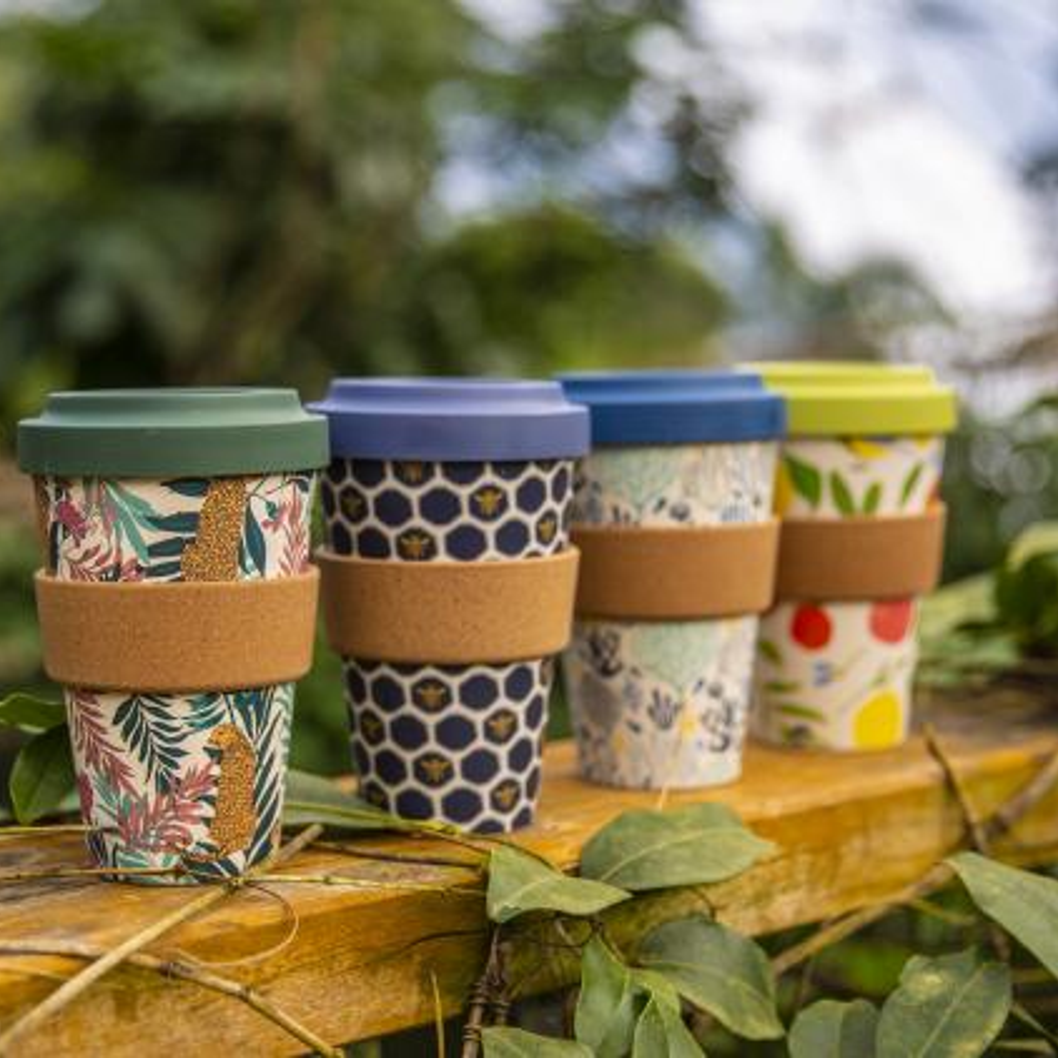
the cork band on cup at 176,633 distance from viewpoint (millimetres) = 701
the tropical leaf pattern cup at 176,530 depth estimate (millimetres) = 700
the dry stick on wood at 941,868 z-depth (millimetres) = 853
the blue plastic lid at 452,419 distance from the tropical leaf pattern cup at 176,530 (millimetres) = 98
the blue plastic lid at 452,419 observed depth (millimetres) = 749
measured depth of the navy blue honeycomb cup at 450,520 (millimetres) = 758
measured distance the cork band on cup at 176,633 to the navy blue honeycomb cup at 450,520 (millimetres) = 102
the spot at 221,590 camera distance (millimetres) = 701
